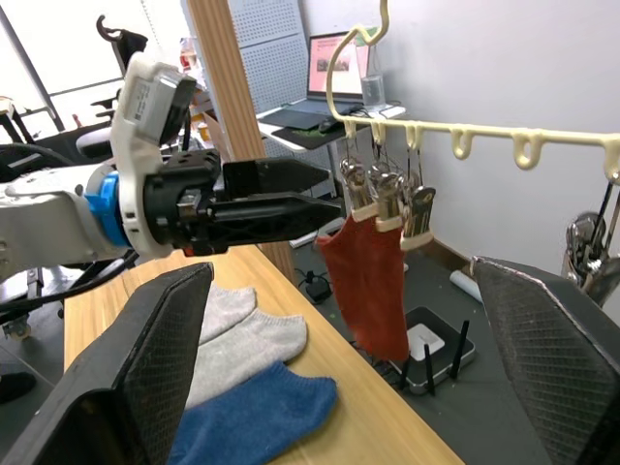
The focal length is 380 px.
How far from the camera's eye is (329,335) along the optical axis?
42.5 cm

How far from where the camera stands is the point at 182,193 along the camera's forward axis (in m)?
0.220

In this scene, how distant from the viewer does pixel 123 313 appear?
0.240 ft

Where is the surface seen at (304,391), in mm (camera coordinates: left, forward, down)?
(5, 355, 152)

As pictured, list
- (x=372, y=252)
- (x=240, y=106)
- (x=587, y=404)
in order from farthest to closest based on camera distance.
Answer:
(x=240, y=106) > (x=372, y=252) > (x=587, y=404)

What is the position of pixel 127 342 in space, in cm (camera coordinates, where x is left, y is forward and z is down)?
(3.2, 6.5, 1.9)

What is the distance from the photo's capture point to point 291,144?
1.125 metres

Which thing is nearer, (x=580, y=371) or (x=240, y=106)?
(x=580, y=371)

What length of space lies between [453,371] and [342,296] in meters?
0.730

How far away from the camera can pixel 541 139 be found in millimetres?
151

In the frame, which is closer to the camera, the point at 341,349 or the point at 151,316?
the point at 151,316

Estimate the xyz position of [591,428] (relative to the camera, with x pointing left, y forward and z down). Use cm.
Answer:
(-4.7, 6.3, 3.3)

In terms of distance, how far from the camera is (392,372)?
988 millimetres

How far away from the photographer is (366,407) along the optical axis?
34.3 centimetres

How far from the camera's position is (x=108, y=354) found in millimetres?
63

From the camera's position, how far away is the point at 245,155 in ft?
1.793

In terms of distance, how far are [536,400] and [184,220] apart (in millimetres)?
186

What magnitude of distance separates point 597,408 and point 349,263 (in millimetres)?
277

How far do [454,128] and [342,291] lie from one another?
0.664 ft

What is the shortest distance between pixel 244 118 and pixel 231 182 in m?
0.298

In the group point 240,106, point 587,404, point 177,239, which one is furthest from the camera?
point 240,106

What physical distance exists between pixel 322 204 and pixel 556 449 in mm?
153

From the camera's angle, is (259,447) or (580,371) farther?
(259,447)
